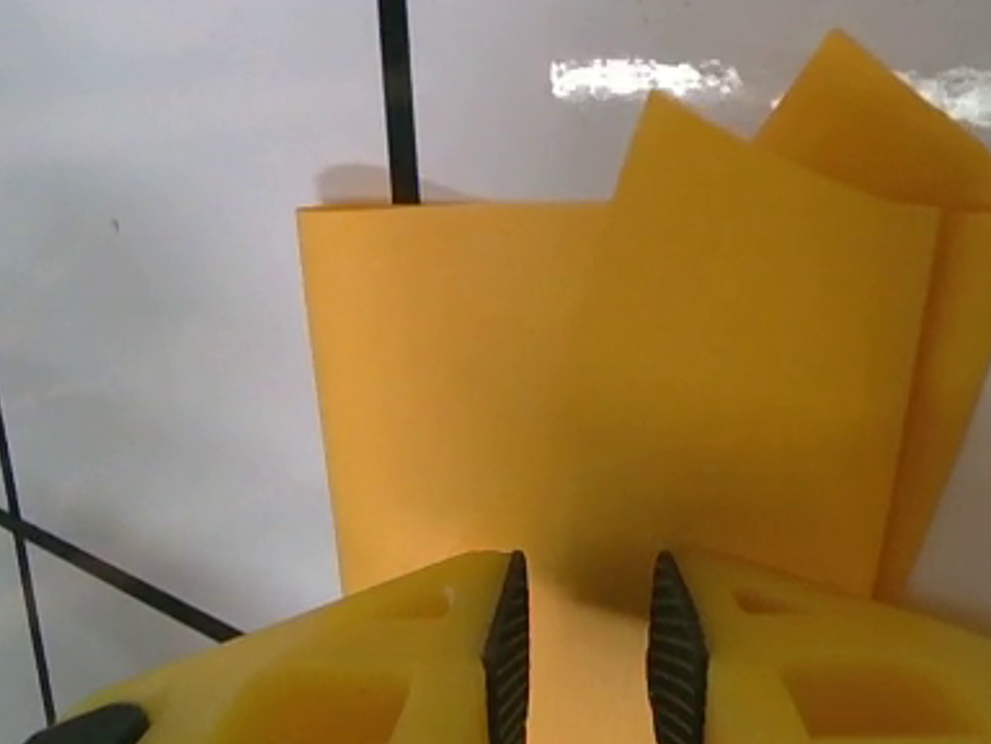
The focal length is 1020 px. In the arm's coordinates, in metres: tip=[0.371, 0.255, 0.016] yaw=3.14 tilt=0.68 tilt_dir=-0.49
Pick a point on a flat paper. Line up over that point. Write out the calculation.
Flat paper: pixel (625, 342)
Going straight down, the gripper lands at: (615, 588)
Offset right in the picture ≈ 0.003 m
Offset up in the picture ≈ 0.025 m
Picture right, in the arm's axes = (cos(yaw), sin(yaw)) = (cos(3.14), sin(3.14)) = (-1.000, 0.002)
Picture up, in the arm's axes = (-sin(yaw), cos(yaw)) = (-0.002, -1.000)
Move = offset right × picture right + offset up × picture up = 0.003 × (-1.000, 0.002) + 0.025 × (-0.002, -1.000) = (-0.003, -0.025) m
New position = tip + move = (0.371, 0.255) + (-0.003, -0.025) = (0.368, 0.230) m
Length of the move = √((-0.003)² + (-0.025)²) = 0.025 m
Lined up already (within 0.02 m)? 0.025 ≥ 0.02, so no
